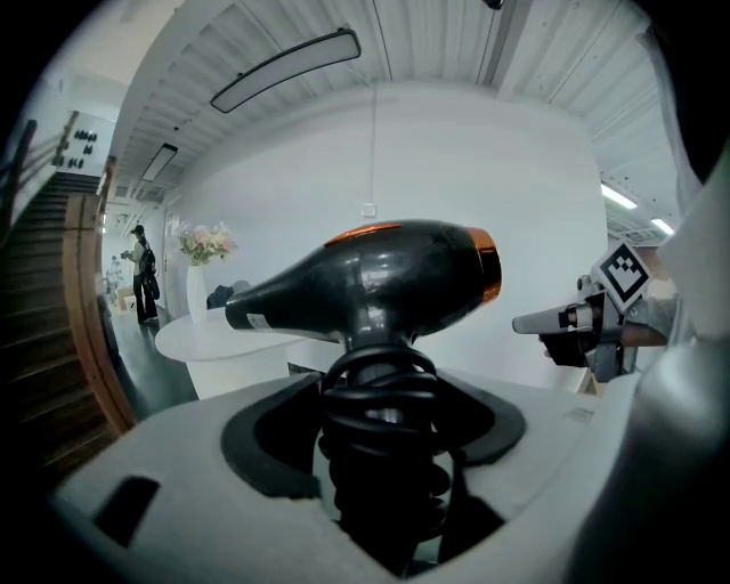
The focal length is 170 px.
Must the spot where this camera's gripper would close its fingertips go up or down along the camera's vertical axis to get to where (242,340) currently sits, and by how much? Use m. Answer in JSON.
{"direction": "down", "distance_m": 0.096}

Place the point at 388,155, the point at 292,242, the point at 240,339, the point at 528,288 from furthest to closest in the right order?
the point at 292,242 → the point at 388,155 → the point at 528,288 → the point at 240,339

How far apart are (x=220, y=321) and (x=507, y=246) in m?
1.53

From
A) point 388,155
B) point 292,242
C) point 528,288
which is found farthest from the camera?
point 292,242

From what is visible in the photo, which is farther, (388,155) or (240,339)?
(388,155)

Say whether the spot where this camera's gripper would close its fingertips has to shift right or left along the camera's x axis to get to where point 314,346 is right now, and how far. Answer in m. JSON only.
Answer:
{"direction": "left", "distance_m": 0.436}

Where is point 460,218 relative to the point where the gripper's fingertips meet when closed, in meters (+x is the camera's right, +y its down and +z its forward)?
(0.564, -0.499, 0.835)

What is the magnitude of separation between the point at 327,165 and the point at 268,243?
0.79 meters

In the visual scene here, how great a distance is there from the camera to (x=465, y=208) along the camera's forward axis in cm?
92.8

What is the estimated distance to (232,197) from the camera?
1379 millimetres

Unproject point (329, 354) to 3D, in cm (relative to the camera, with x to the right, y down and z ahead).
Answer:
(-30.3, 50.3, 129.3)

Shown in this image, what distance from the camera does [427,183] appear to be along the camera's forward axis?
0.97 meters

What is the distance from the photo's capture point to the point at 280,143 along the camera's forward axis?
118.3 centimetres

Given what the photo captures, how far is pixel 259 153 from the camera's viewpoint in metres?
1.25

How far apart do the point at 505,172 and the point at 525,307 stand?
90.0cm

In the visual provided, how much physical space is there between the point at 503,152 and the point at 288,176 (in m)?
1.64

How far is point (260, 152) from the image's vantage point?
4.076 ft

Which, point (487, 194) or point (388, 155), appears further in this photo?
point (388, 155)

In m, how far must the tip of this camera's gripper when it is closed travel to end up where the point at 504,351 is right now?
1.29

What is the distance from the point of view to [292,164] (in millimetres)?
1179

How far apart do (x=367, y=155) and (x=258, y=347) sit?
1309mm

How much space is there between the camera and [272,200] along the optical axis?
126.1 cm

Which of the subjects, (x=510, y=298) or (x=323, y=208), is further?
(x=323, y=208)

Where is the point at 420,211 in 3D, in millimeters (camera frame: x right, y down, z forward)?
(333, -499, 1006)

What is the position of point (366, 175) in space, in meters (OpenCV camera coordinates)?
(-0.006, -0.798, 1.058)

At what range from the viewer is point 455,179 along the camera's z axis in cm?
91.8

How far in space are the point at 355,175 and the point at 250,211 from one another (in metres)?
1.03
